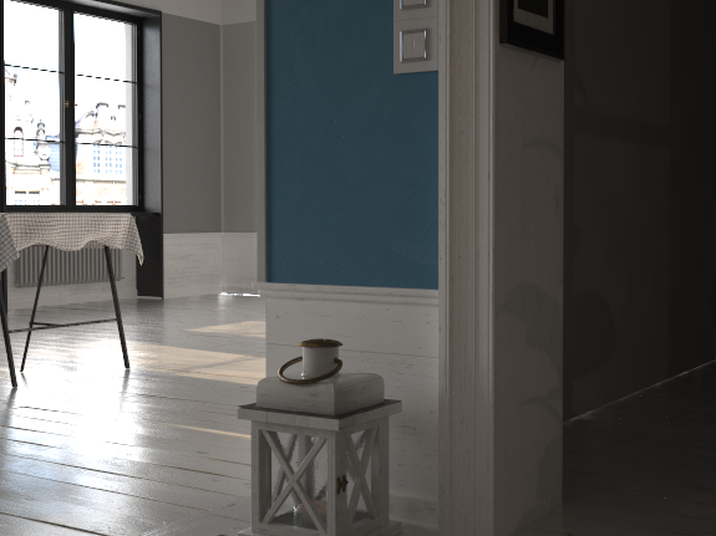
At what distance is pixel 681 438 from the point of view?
384 cm

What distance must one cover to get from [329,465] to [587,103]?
2.27m

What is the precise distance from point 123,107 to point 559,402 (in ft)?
169

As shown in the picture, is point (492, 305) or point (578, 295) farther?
point (578, 295)

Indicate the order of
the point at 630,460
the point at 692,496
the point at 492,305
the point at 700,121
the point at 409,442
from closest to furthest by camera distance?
1. the point at 492,305
2. the point at 409,442
3. the point at 692,496
4. the point at 630,460
5. the point at 700,121

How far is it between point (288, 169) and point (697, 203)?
3219 millimetres

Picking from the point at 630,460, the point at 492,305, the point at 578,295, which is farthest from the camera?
the point at 578,295

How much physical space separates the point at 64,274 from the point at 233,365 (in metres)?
4.13

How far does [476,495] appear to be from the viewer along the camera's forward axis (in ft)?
8.63

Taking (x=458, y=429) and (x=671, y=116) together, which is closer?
(x=458, y=429)

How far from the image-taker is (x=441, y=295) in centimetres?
263

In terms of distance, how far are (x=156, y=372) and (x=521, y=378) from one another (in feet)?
9.96

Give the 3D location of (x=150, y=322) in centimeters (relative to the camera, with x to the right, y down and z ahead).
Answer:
(-149, 39, 786)

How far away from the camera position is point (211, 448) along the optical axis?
12.0 feet

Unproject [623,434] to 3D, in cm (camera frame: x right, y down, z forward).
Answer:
(93, 58, 390)

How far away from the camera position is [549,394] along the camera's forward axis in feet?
9.44

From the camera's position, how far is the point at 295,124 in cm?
290

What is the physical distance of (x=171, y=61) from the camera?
10115mm

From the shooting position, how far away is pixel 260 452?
2602 millimetres

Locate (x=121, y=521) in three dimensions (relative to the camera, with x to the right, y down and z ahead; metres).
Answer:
(-0.60, 0.64, 2.78)

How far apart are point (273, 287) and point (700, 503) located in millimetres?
1284

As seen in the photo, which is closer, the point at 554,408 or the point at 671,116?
the point at 554,408

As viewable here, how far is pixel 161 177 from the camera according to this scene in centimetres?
999
